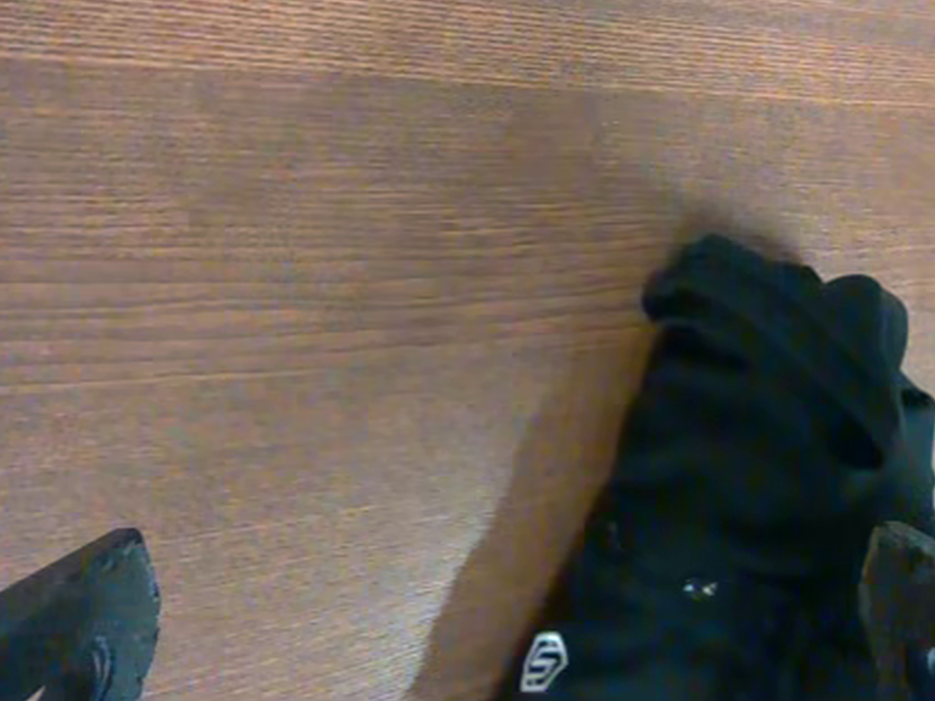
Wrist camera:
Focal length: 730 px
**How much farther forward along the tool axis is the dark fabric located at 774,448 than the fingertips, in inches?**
Around 6.6 inches

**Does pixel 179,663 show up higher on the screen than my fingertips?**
No

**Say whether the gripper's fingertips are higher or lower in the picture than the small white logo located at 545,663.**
Higher

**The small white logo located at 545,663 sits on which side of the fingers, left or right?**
Right

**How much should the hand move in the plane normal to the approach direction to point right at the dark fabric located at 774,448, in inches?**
4.1 inches to the right, 4.2 inches down

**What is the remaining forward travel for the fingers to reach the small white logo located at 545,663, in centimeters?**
Around 12.2 centimeters

